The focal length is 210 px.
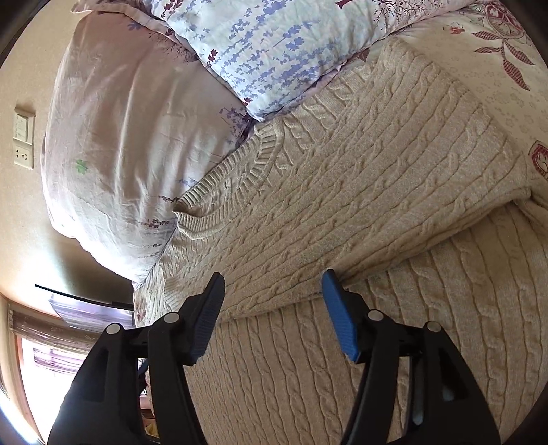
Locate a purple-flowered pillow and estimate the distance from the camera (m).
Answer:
(274,45), 0.141 m

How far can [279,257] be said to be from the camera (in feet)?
0.527

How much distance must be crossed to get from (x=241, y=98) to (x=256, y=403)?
0.306m

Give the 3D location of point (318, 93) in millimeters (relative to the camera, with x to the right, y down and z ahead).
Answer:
(43, -124, 172)

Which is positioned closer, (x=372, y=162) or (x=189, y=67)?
(x=372, y=162)

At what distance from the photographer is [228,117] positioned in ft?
0.740

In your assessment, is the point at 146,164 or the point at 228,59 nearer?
the point at 228,59

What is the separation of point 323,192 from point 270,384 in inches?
6.10

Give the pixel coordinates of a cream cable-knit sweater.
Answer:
[360, 192]

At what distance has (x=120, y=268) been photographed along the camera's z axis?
0.373 metres

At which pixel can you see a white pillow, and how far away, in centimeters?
(130, 137), 19.8 centimeters

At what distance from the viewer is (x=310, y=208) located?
0.502 ft

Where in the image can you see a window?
(45, 359)

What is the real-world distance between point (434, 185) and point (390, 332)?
0.075 m

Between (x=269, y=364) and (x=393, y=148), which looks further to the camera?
(x=269, y=364)

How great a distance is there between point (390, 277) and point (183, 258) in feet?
0.903

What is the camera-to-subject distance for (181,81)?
187mm

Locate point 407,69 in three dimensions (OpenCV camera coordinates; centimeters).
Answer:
(9.1, -10.4, 9.3)

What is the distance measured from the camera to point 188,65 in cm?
18.0

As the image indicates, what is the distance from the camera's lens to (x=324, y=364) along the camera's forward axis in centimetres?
10.9

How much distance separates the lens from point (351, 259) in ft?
0.368
